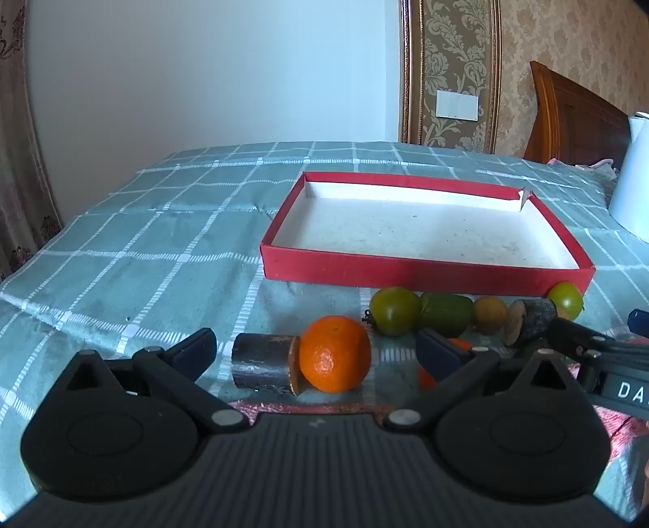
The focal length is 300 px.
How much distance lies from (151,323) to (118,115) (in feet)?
2.91

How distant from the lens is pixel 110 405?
5.5cm

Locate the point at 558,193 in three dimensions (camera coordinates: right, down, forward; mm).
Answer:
(482, -124, 447)

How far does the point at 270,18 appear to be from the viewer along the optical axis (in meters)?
0.68

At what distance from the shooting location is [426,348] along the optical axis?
0.11 m

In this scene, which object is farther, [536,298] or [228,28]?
[228,28]

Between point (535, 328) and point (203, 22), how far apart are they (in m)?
1.01

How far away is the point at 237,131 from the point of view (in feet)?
2.84

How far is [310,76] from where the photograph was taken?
2.641ft

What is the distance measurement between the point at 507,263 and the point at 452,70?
0.82 m

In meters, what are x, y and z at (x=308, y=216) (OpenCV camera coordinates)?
(-0.009, -0.047, 0.353)

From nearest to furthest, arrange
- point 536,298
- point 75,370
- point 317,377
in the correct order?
point 75,370, point 317,377, point 536,298

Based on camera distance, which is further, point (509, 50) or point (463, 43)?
point (509, 50)

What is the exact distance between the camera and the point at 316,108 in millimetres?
865

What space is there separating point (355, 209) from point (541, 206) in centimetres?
25.2

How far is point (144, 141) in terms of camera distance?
81.3cm

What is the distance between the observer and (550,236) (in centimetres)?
28.5

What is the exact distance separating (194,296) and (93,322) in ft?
0.33

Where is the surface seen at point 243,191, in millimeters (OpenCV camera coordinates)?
(-108, -97, 431)

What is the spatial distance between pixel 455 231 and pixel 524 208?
145 mm

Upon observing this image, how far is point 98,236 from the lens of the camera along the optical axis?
33.6 centimetres

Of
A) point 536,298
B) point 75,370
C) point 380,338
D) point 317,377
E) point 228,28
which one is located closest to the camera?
point 75,370

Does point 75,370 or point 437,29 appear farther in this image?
point 437,29
